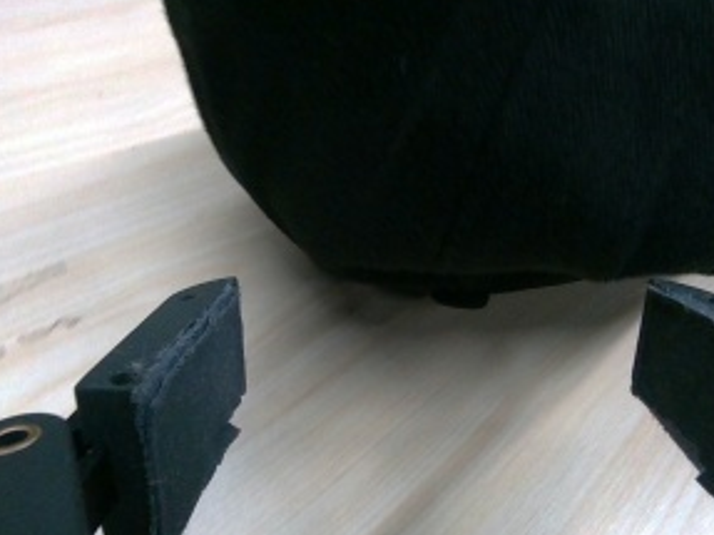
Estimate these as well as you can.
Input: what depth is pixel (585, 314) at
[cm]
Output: about 22.0 centimeters
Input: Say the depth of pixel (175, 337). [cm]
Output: about 7.7 centimeters
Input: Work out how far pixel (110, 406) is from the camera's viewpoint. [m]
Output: about 0.066 meters
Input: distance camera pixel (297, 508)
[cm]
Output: about 15.1 centimeters
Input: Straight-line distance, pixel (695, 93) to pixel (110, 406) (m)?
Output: about 0.115 meters
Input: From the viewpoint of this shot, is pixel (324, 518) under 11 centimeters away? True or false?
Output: false
